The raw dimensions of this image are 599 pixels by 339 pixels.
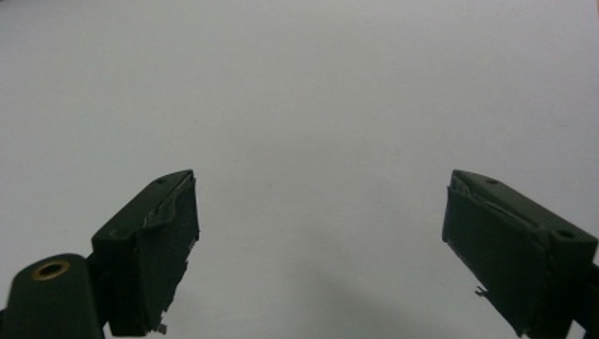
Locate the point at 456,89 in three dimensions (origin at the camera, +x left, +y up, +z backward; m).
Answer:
(-0.106, 0.054, -0.224)

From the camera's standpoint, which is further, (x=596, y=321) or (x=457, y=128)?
(x=457, y=128)

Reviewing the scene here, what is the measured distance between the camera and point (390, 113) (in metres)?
0.205

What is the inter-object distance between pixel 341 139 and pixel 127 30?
0.183 m

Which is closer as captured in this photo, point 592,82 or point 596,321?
point 596,321

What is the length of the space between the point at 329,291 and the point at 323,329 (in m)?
0.015

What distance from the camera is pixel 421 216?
0.163m

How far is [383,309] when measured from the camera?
0.135m

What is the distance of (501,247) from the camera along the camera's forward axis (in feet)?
0.242

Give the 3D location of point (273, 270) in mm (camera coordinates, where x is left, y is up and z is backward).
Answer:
(11, -44, -142)

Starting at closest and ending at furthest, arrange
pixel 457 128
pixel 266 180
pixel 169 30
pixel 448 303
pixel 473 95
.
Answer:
pixel 448 303 < pixel 266 180 < pixel 457 128 < pixel 473 95 < pixel 169 30

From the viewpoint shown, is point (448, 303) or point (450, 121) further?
point (450, 121)

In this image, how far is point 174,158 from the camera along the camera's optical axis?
173mm

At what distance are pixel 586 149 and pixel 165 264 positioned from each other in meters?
0.239

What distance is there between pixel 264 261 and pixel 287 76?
0.128 metres

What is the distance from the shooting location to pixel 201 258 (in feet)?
0.467

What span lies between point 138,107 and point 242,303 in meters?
0.132

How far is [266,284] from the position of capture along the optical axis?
0.138m

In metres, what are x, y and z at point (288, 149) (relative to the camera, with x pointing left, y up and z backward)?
(0.006, 0.011, -0.182)

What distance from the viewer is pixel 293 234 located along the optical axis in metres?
0.152

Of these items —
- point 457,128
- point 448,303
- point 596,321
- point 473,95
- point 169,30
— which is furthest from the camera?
point 169,30

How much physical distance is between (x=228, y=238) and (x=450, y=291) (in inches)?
3.92

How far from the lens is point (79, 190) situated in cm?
15.8
